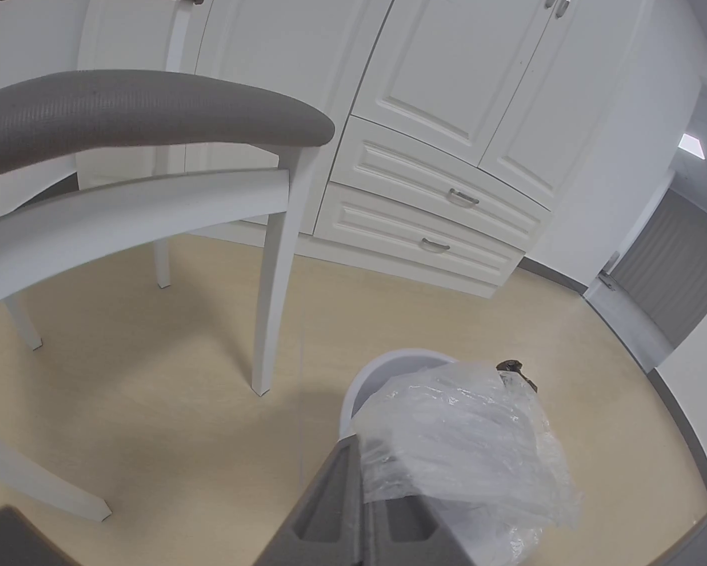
- the point at (214, 320) depth: 52.7 centimeters.
- the point at (558, 222) z-depth: 145.5 centimeters.
- 3D dist the point at (527, 271) to the point at (582, 419): 127.2 centimeters.
- the point at (558, 222) ↔ the point at (214, 320) distance: 198.7 centimeters.
- 3D dist the point at (309, 467) to the point at (218, 114): 45.1 centimeters.
- estimated depth of the point at (582, 419): 62.2 centimeters.
